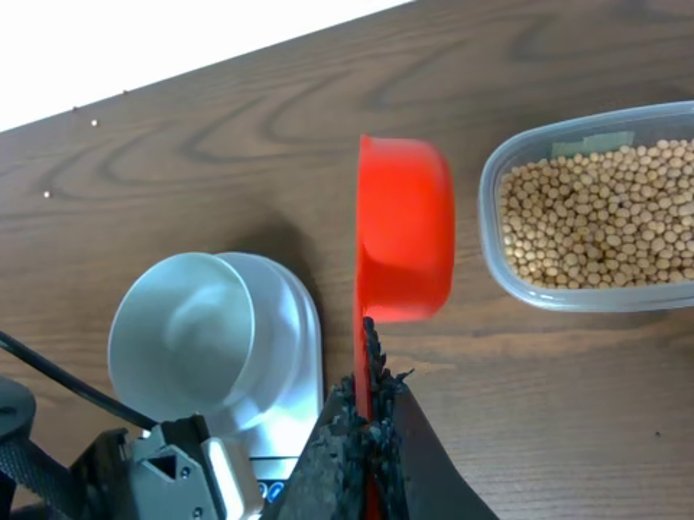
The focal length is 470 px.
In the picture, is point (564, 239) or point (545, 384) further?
point (545, 384)

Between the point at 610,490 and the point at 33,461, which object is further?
the point at 610,490

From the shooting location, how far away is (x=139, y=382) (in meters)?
0.340

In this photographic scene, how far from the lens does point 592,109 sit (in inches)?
14.22

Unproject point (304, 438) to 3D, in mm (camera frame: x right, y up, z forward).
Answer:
(-30, -128, 336)

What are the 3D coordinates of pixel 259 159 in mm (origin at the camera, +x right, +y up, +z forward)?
(-84, 98, 457)

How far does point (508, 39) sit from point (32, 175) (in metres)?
0.551

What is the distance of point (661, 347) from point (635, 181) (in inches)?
4.30

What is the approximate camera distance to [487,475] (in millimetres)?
310

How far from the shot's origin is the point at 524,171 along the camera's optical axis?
30.3cm

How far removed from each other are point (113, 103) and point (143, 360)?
353 millimetres

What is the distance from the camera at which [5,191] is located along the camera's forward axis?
22.59 inches

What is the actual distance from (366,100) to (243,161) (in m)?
0.133

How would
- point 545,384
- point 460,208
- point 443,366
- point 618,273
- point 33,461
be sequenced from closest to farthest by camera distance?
point 33,461, point 618,273, point 545,384, point 443,366, point 460,208

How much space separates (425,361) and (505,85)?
0.241m

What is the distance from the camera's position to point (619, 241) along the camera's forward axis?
0.275 metres

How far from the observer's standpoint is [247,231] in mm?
435

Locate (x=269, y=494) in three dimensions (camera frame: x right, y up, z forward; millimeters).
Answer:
(-55, -168, 335)

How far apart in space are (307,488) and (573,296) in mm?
240

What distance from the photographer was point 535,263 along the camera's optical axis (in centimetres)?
28.4

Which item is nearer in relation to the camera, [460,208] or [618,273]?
[618,273]

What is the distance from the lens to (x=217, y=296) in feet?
1.225

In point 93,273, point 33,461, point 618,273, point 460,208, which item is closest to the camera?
point 33,461
